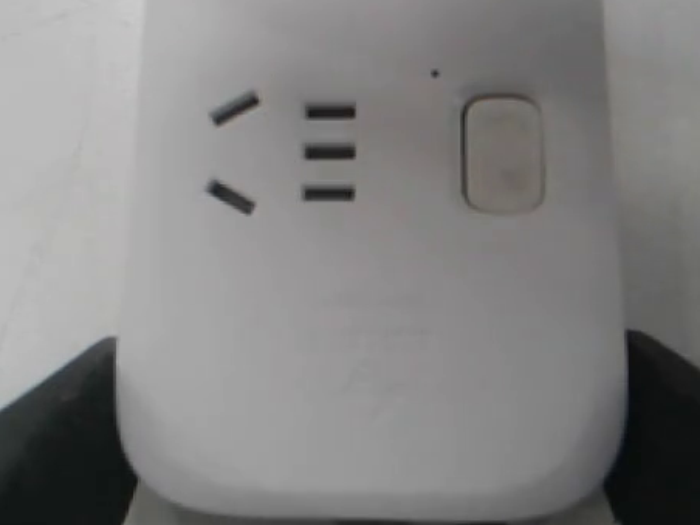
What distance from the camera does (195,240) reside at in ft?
0.363

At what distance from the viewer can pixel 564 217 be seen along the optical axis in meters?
0.106

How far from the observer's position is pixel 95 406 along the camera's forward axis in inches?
4.17

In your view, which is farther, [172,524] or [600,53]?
[172,524]

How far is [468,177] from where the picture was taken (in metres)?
0.108

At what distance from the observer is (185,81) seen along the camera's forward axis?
116 mm

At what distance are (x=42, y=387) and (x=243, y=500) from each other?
0.031 m

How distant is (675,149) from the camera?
0.136m

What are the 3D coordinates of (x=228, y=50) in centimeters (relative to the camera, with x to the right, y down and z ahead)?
(-1.9, -3.3, 11.6)

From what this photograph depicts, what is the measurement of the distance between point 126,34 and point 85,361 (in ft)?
0.229

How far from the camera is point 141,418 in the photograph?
0.108m

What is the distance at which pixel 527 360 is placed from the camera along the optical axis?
0.103m

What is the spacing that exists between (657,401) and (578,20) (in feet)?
0.184

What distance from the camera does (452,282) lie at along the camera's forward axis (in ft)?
0.346

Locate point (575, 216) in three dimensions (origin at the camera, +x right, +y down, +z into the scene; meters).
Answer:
(0.032, -0.007, 0.106)

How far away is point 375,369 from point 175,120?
4.8 cm

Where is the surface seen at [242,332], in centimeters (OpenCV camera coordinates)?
(-1.5, 1.0, 10.7)

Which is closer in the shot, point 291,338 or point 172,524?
point 291,338

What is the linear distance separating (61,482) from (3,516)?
0.013 metres

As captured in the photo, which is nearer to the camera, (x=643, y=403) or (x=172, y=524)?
(x=643, y=403)
